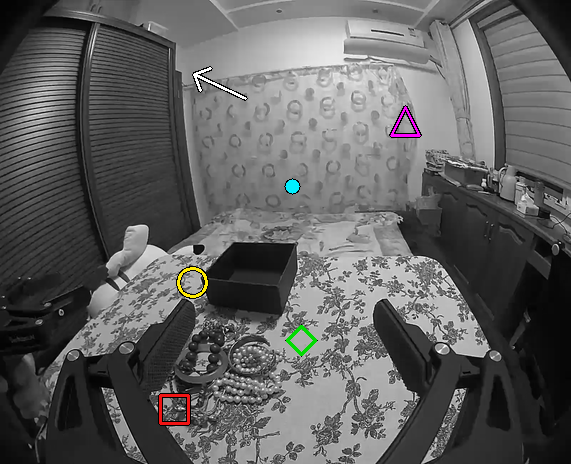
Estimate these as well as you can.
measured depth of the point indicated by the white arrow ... 1810 mm
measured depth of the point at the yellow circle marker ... 412 mm
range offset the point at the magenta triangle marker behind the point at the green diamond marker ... 1413 mm
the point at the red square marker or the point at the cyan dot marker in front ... the point at the red square marker
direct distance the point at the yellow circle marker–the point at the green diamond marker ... 257 mm
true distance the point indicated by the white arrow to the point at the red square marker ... 2796 mm
